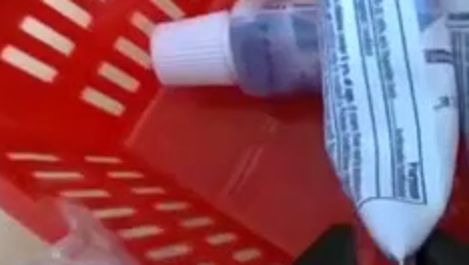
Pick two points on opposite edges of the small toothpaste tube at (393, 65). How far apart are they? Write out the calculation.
Real span: about 2.1 cm
Edges: (324, 71), (452, 61)
Apparent span = sqrt((452 - 324)^2 + (71 - 61)^2) = 128 px
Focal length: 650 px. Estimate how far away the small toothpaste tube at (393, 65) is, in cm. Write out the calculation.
Depth = focal length * real span / apparent span = 650 * 2.1 / 128 = 10.7 cm
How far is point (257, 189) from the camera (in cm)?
15.6
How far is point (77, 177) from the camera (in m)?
0.126
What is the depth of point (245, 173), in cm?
15.7
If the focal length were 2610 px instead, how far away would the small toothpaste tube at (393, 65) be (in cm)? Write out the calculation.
Depth = focal length * real span / apparent span = 2610 * 2.1 / 128 = 42.8 cm
